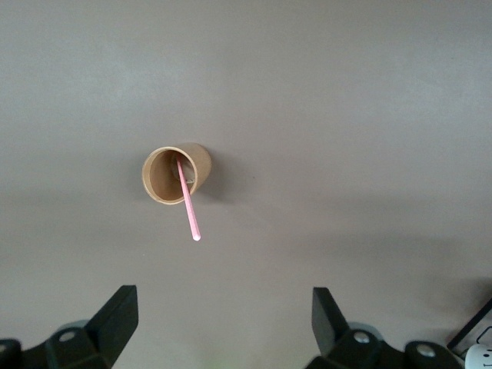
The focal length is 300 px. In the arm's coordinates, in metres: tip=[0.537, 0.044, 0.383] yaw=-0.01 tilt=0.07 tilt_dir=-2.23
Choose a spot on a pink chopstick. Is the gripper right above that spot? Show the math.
Pink chopstick: pixel (192, 218)
Where the gripper would land: (248, 182)
Error right in the picture ≈ -0.069 m
Error up in the picture ≈ -0.022 m
Picture right, in the arm's axes = (cos(yaw), sin(yaw)) = (cos(-0.01), sin(-0.01)) = (1.000, -0.010)
Picture up, in the arm's axes = (-sin(yaw), cos(yaw)) = (0.010, 1.000)
Move = error right × picture right + error up × picture up = -0.069 × (1.000, -0.010) + (-0.022) × (0.010, 1.000) = (-0.069, -0.021) m
Target = tip + move = (0.537, 0.044) + (-0.069, -0.021) = (0.468, 0.023) m
Length of the move = √((-0.069)² + (-0.021)²) = 0.072 m
Lined up (within 0.02 m)? 0.072 ≥ 0.02, so no
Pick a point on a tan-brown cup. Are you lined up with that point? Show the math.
Tan-brown cup: pixel (159, 177)
Where the gripper would land: (248, 182)
Error right in the picture ≈ -0.136 m
Error up in the picture ≈ 0.022 m
Picture right, in the arm's axes = (cos(yaw), sin(yaw)) = (cos(-0.01), sin(-0.01)) = (1.000, -0.010)
Picture up, in the arm's axes = (-sin(yaw), cos(yaw)) = (0.010, 1.000)
Move = error right × picture right + error up × picture up = -0.136 × (1.000, -0.010) + 0.022 × (0.010, 1.000) = (-0.136, 0.023) m
Target = tip + move = (0.537, 0.044) + (-0.136, 0.023) = (0.401, 0.067) m
Length of the move = √((-0.136)² + 0.023²) = 0.138 m
Lined up (within 0.02 m)? 0.138 ≥ 0.02, so no
